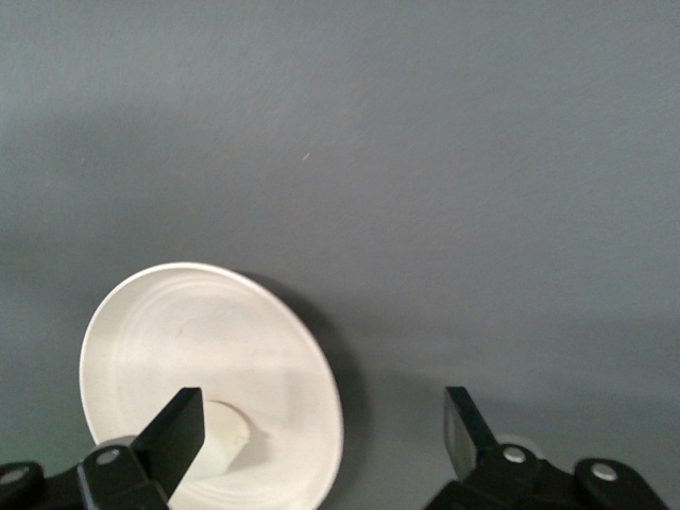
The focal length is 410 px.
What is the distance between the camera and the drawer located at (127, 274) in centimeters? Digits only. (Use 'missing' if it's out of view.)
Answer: missing
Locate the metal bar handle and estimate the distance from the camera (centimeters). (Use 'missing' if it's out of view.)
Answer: missing
Camera distance of the spot at pixel (253, 142) in centimeters? Digits only.
Answer: 26.9
Locate the plate with one point. (Use 'missing' if it's out of view.)
Answer: (213, 351)
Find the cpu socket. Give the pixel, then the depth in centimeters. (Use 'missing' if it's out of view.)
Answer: missing
